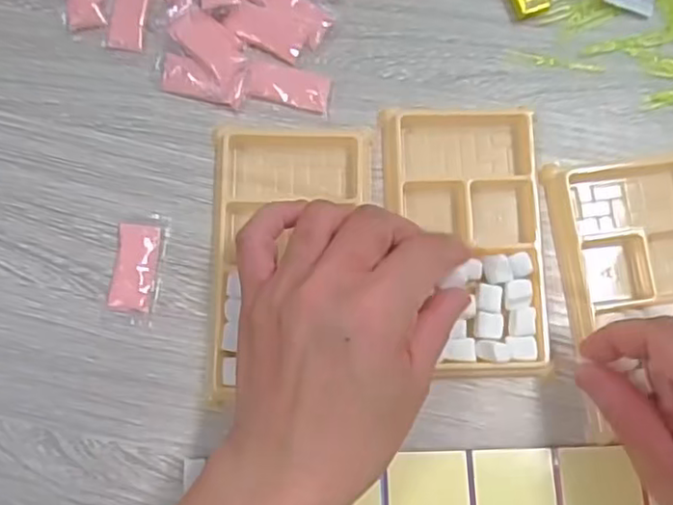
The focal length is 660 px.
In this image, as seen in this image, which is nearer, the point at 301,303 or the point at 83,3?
the point at 301,303

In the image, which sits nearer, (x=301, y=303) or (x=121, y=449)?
(x=301, y=303)

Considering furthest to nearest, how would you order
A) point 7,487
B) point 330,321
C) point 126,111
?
1. point 126,111
2. point 7,487
3. point 330,321

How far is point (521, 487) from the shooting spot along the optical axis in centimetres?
30.5

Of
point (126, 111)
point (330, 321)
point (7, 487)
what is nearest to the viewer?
point (330, 321)

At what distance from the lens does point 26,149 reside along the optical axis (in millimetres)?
337

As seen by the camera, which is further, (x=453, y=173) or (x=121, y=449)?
(x=453, y=173)

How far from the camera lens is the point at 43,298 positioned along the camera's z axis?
1.050 feet

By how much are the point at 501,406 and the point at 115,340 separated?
188 millimetres

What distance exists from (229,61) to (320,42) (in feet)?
0.159

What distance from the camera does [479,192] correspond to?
0.337 meters

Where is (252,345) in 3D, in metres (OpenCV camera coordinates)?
(-0.033, 0.037, 0.261)

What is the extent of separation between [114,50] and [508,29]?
20.8cm

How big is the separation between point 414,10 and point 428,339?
0.181m

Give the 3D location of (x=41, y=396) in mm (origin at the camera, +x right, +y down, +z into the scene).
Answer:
(-138, 68, 311)

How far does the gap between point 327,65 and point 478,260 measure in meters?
0.128

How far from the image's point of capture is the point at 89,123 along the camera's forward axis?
0.340m

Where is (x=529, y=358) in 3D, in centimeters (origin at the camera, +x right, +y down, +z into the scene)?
(9.1, 5.0, 31.1)

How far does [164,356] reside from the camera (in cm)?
31.6

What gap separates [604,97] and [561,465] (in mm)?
188

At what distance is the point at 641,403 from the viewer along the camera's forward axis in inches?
10.51

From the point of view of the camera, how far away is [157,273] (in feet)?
1.062

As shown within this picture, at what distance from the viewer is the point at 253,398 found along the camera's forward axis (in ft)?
0.840
